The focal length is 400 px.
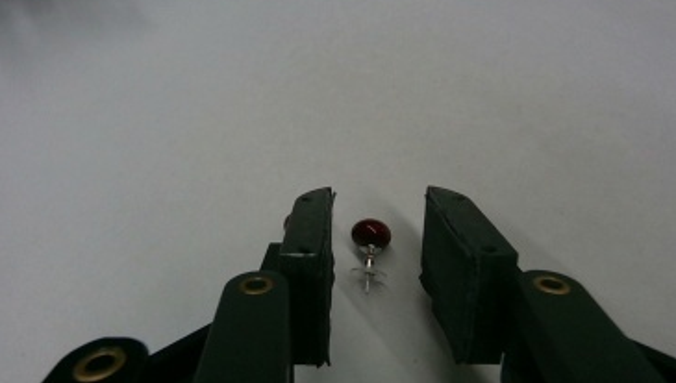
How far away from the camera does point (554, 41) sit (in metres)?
0.155

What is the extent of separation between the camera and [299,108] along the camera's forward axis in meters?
0.156

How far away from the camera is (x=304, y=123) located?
0.497 feet

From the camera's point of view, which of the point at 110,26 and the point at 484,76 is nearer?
the point at 484,76

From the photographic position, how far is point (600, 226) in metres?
0.113

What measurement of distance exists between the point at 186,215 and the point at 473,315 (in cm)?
10.0

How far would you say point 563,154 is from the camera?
5.02 inches

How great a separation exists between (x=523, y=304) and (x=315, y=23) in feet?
0.519

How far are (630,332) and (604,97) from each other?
0.081 metres

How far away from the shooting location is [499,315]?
71 millimetres

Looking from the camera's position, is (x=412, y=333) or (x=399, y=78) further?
(x=399, y=78)

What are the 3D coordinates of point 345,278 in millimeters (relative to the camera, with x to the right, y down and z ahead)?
(2, 25, 116)

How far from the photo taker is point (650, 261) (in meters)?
0.105

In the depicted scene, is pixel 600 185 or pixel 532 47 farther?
pixel 532 47

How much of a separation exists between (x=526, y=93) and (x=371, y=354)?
0.345 ft

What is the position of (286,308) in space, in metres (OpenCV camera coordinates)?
(-0.008, 0.018, 0.062)

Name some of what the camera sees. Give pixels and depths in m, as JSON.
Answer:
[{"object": "silver post", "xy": [369, 269], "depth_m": 0.113}]

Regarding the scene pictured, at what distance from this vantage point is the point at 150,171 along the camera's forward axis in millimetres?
150
